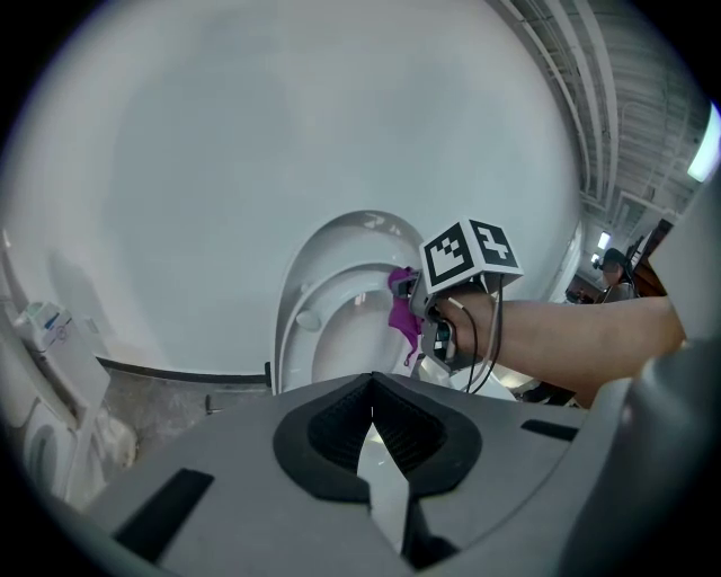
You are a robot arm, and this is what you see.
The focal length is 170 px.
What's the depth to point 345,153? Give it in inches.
roughly 18.1 in
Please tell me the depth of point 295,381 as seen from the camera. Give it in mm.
roughly 340 mm
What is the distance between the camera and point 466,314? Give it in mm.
roughly 156 mm
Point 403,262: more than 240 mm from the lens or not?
yes
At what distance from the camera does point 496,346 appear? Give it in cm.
roughly 13.5 cm
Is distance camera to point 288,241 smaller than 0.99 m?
yes
